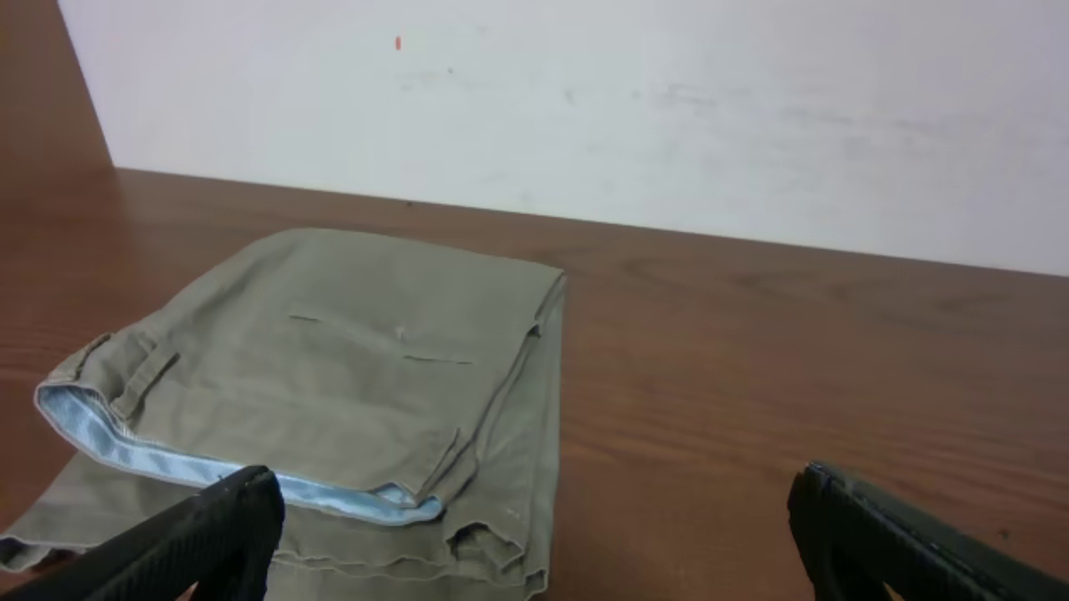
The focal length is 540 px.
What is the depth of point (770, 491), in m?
0.311
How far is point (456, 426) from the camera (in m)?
0.300
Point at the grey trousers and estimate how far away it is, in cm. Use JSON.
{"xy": [346, 364], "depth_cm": 32.9}
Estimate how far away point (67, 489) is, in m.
0.258
